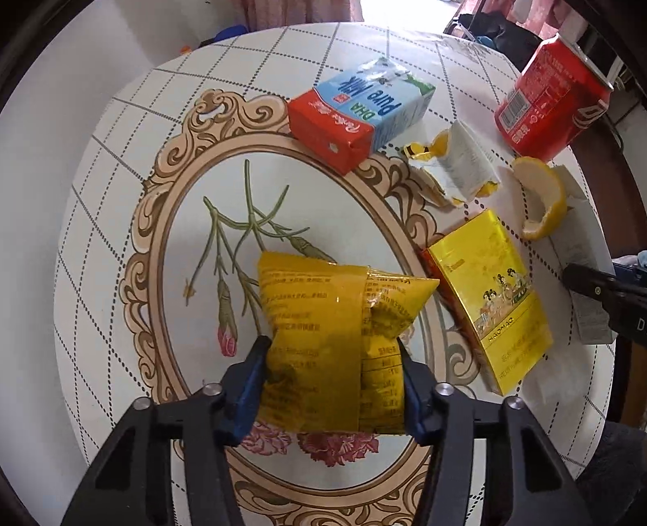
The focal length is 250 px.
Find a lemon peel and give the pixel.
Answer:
(542, 196)

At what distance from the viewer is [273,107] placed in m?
0.133

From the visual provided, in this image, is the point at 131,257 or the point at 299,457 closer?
the point at 299,457

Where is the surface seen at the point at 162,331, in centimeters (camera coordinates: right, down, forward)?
(-8.3, 3.4, 10.6)

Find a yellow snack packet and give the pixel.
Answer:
[333,325]

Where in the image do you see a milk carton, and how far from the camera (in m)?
(358, 115), 0.101 m

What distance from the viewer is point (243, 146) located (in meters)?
0.127

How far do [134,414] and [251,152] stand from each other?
13.3 cm

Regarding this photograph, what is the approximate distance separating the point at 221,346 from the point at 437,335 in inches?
3.89

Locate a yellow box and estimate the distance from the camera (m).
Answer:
[489,300], 0.097 m

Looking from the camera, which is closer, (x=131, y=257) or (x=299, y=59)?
(x=131, y=257)

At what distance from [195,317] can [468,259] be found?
0.427 ft

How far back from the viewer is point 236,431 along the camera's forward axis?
2.33 inches

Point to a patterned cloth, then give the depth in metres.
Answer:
(120, 242), 0.118 metres

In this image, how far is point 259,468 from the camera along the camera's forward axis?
8.9 centimetres

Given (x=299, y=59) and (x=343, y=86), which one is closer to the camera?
(x=343, y=86)

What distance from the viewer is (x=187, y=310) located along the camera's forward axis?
10.8cm

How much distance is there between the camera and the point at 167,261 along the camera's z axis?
11.3 cm

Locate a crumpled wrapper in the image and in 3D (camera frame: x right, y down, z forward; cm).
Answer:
(457, 168), at (7.1, -5.1, 11.3)

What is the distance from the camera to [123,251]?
0.116 m

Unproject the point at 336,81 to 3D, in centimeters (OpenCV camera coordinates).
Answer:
(0.6, -9.3, 10.4)

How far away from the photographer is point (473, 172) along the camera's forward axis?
0.107 metres

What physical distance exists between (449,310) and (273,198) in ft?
0.325
